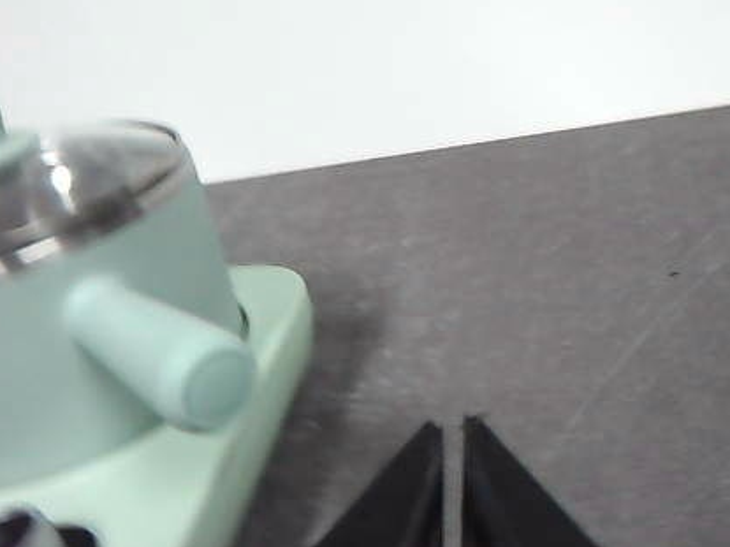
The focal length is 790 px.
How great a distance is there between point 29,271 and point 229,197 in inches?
18.00

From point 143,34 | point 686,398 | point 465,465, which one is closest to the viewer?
point 465,465

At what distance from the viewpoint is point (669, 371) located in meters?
0.369

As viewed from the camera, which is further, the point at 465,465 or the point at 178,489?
the point at 178,489

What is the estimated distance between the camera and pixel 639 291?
439mm

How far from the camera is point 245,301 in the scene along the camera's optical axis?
1.337 ft

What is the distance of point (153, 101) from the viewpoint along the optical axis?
30.15 inches

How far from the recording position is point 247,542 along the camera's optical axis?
34.0cm

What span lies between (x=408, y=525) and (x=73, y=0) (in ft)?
2.444

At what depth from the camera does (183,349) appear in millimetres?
242

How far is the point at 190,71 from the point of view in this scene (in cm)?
74.6

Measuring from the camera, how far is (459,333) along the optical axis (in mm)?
445

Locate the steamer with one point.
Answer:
[32, 315]

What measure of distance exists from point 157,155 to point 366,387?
0.523 feet

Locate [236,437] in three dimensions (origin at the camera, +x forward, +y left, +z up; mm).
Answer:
(316, 49, -63)

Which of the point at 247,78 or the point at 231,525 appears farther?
the point at 247,78

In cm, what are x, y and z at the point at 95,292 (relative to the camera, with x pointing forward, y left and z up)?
(29.7, 9.5, -0.7)
